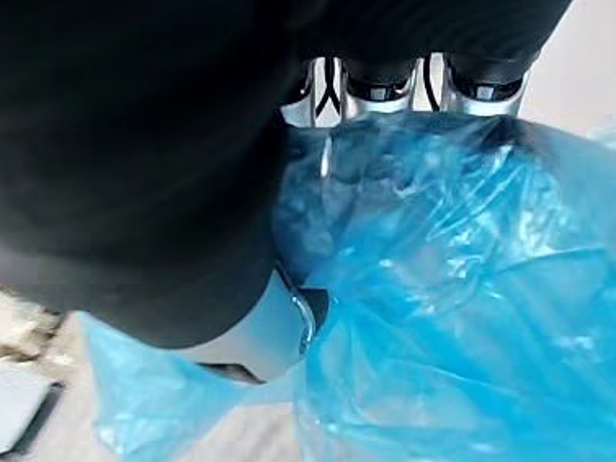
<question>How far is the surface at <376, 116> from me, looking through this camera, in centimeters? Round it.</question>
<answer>It's roughly 11 cm from the lens.</answer>
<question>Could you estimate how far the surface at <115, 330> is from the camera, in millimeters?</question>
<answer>I'd estimate 90 mm.</answer>
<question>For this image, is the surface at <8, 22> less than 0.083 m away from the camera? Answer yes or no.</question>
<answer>yes</answer>
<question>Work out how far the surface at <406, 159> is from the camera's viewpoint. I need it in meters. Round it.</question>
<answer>Estimated at 0.11 m.</answer>
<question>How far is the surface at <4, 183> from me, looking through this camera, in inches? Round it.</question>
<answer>It's 2 in away.</answer>
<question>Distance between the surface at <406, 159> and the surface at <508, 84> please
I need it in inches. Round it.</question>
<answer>Best guess: 1 in.</answer>
